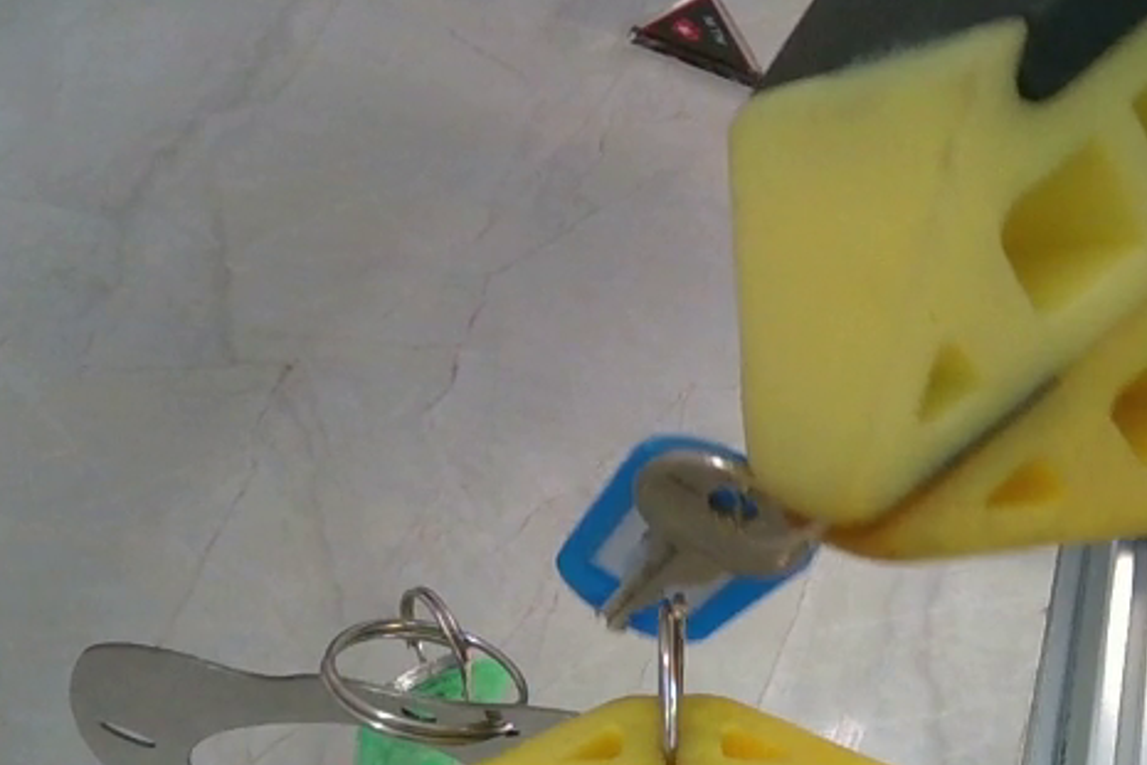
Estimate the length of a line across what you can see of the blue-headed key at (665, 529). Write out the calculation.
Real size ≈ 2.0 cm
Edge pixels: (613, 479), (746, 608)
Size in the image = sqrt((746 - 613)^2 + (608 - 479)^2) = 185 px
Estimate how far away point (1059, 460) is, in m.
0.078
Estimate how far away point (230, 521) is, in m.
0.280
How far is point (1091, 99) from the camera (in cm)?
6.8
